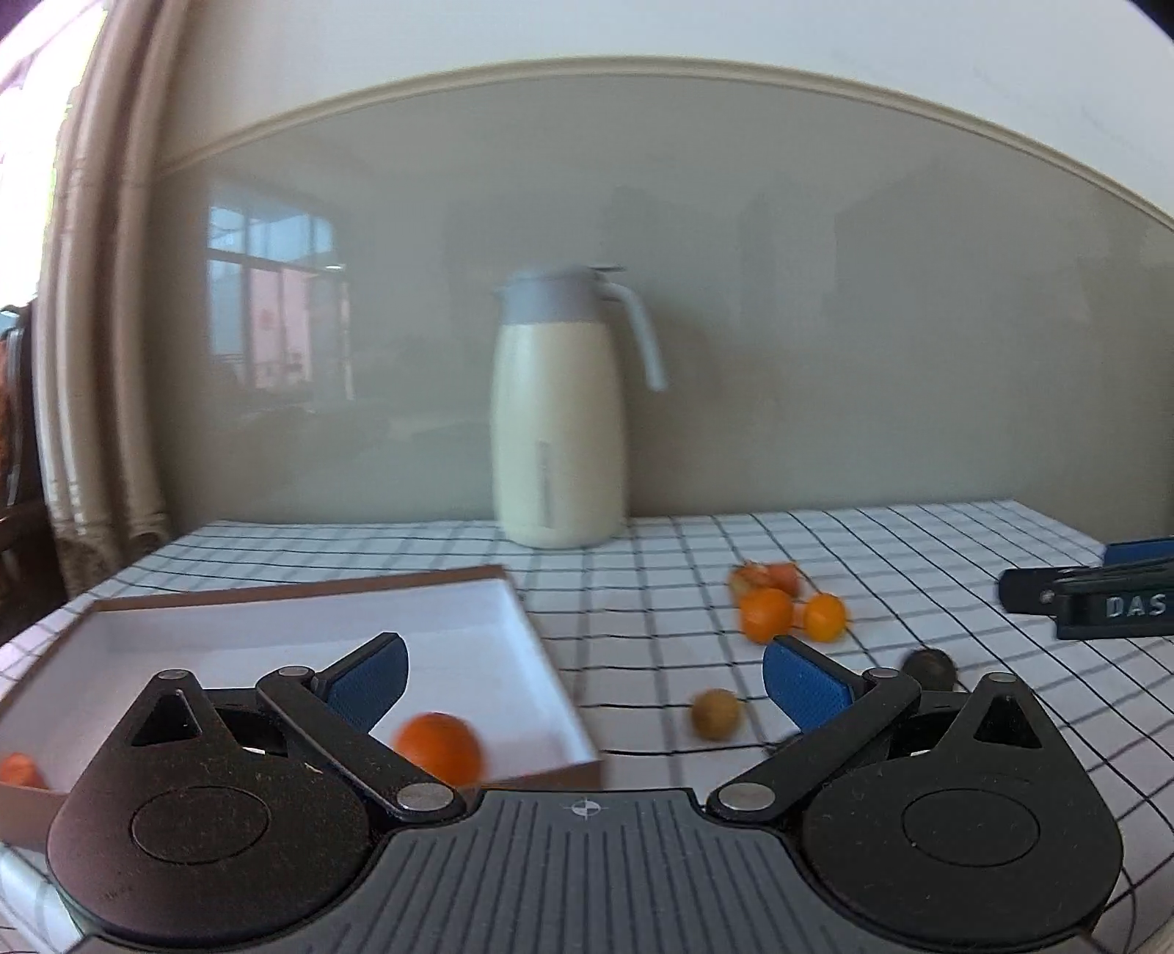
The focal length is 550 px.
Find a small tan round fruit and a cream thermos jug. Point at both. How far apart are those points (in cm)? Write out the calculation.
Small tan round fruit: at (715, 713), depth ≈ 25.5 cm
Cream thermos jug: at (556, 415), depth ≈ 50.4 cm
Gap in the image plane ≈ 20.9 cm
Depth gap = 50.4 - 25.5 = 24.9 cm
Total distance = √(gap in the image plane² + depth gap²) = √(20.9² + 24.9²) = 32.5 cm
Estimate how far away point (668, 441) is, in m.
0.630
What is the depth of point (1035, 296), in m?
0.560
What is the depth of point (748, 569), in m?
0.398
